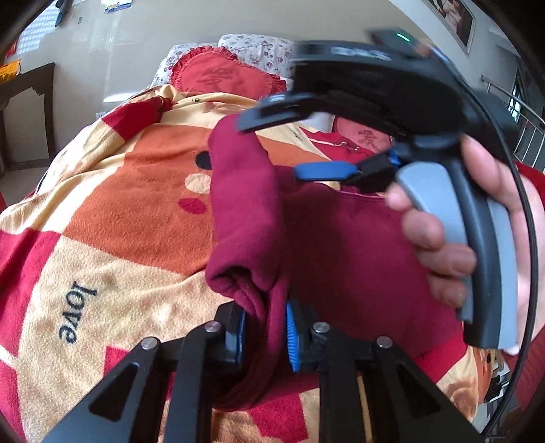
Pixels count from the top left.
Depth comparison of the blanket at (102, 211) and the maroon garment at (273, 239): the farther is the blanket.
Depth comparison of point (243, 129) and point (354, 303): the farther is point (354, 303).
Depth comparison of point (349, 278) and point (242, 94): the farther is point (242, 94).
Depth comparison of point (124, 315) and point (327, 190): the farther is point (327, 190).
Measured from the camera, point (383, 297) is 19.0 cm away.
